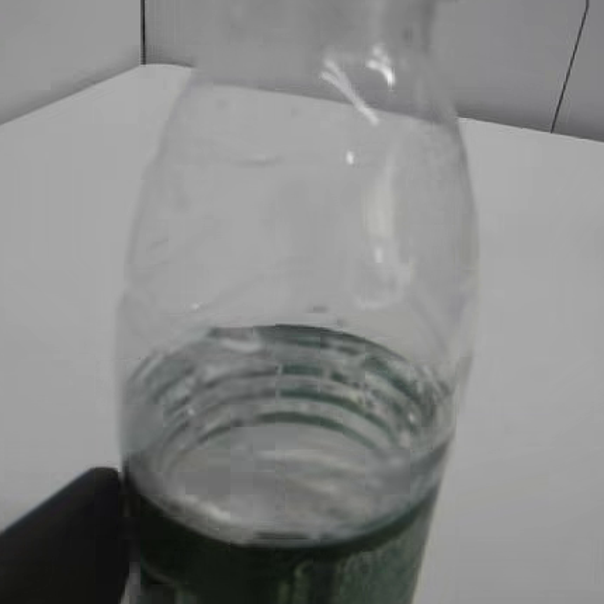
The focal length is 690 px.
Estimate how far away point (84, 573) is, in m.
0.103
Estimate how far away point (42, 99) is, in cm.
52.3
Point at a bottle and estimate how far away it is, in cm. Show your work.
Location: (298, 305)
Endpoints: (118, 337), (471, 337)
Size in the image = 471 - 118 = 353 px
True size ≈ 15.4 cm
Depth = focal length * true size / size in the image = 690 * 15.4 / 353 = 30.1 cm
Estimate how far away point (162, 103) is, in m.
0.564
